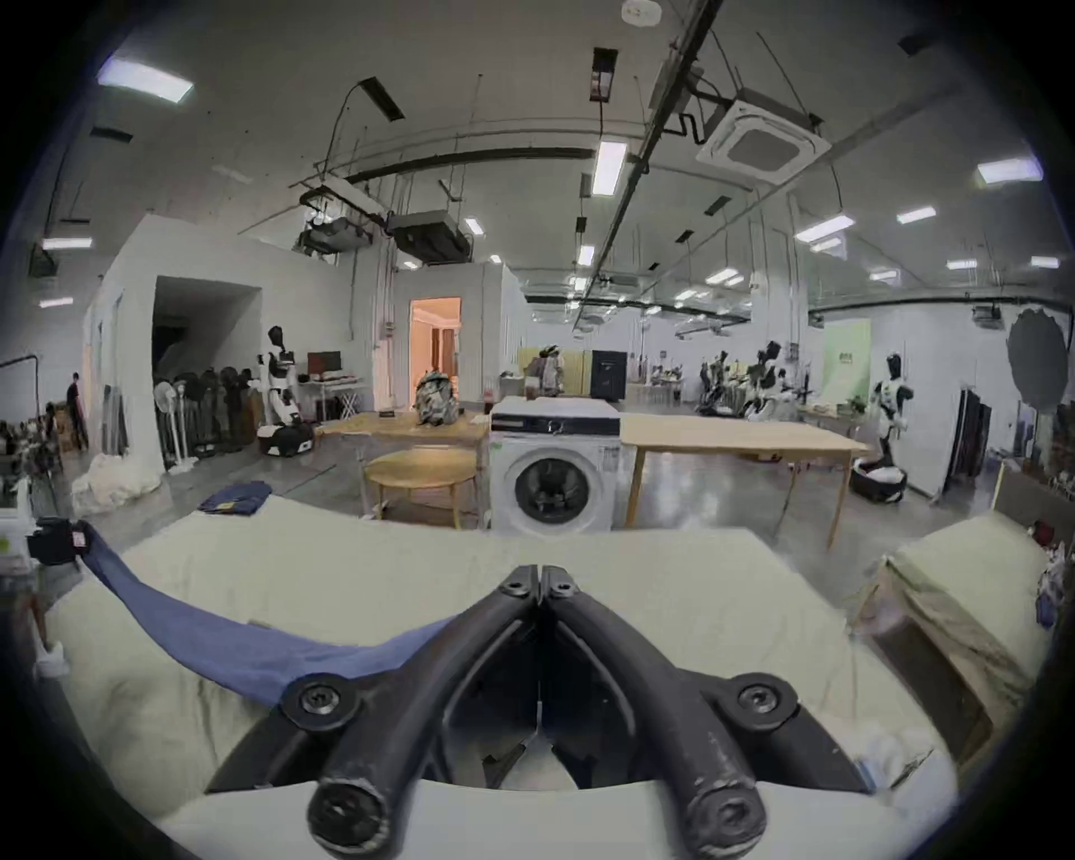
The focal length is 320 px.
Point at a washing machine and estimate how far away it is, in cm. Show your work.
Pixel: (554, 449)
Edges: (489, 465), (617, 468)
Size in the image = √((617 − 489)² + (468 − 465)²) = 128 px
Physical size ≈ 58.5 cm
Distance = focal length × physical size / size in the image = 320 × 58.5 / 128 = 146.2 cm
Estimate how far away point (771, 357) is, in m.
3.310
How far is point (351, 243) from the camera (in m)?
4.666
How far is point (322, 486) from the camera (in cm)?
242.0
